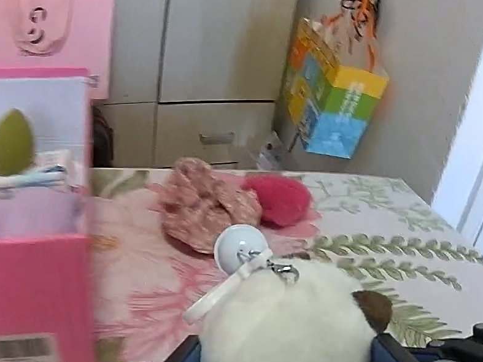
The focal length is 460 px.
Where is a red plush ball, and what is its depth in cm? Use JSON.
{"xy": [280, 200], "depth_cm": 41.0}
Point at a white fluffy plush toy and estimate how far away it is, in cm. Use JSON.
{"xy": [287, 352], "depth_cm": 14.3}
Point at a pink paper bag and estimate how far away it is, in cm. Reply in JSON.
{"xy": [41, 27], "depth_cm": 75.8}
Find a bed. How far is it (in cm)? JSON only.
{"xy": [404, 254], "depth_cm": 42.6}
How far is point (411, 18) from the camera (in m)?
0.753
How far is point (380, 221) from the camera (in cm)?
47.1
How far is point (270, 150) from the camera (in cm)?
122.7
